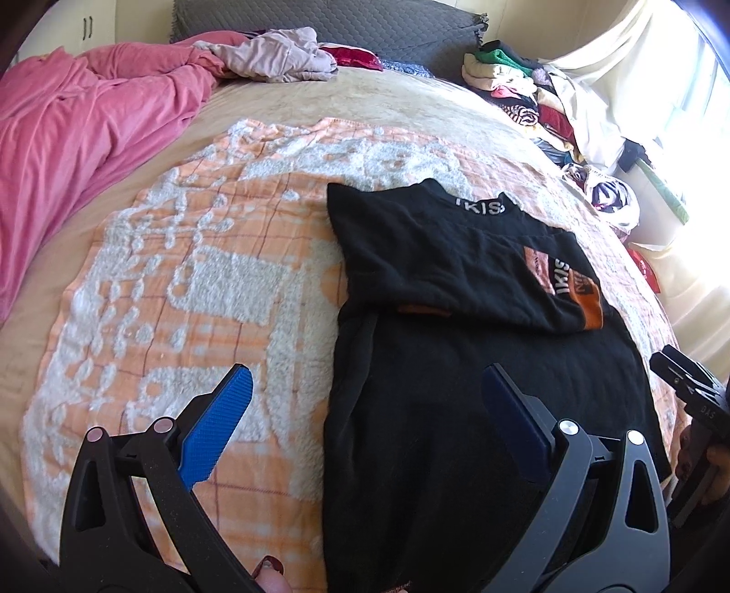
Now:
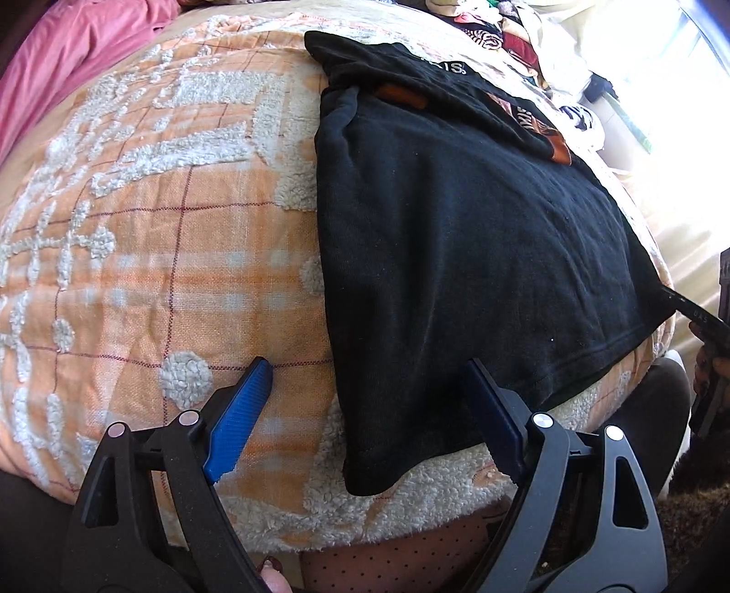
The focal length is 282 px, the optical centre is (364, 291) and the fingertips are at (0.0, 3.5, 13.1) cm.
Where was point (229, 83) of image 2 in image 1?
[242, 282]
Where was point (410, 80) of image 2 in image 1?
[436, 293]
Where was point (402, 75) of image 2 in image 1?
[428, 283]
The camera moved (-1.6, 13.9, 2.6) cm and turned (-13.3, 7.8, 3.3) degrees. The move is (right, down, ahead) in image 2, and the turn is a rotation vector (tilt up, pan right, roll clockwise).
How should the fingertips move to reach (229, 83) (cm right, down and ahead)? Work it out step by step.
Match in image 1: (242, 282)
Lens distortion: too large to triangulate
Depth by eye ≈ 18.5 cm
Right of the camera ≈ -12.5 cm
Down from the camera ≈ -19.2 cm
Offset = (right, down, depth) − fingertips = (-12.5, -19.2, 18.5) − (0.0, 3.5, 13.1) = (-12.5, -22.7, 5.4) cm
Would the fingertips close on that exact spot? no
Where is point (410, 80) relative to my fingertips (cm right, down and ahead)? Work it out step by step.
Match in image 1: (436, 293)
Lens distortion: too large to triangulate
Depth by eye ≈ 20.0 cm
Right of the camera ≈ 4.2 cm
Down from the camera ≈ -19.1 cm
Offset = (right, down, depth) − fingertips = (4.2, -19.1, 20.0) − (0.0, 3.5, 13.1) = (4.2, -22.6, 6.9) cm
Would the fingertips close on that exact spot? no
